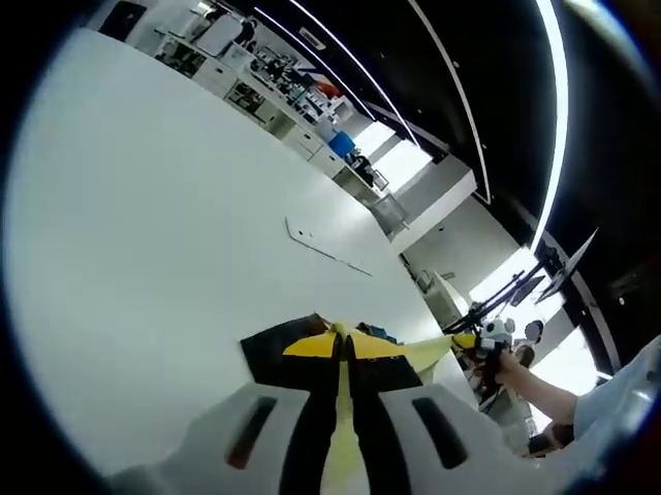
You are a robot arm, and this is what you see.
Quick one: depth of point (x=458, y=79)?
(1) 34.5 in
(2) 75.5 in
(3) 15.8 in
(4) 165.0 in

(2)

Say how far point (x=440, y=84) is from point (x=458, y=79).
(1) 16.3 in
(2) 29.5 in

(2)

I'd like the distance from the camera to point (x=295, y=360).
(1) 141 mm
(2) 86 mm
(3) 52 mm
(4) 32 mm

(2)

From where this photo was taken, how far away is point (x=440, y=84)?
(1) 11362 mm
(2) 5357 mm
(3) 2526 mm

(3)

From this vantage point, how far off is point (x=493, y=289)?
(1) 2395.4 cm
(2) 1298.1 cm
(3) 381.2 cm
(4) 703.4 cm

(3)

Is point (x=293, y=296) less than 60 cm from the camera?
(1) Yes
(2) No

(1)

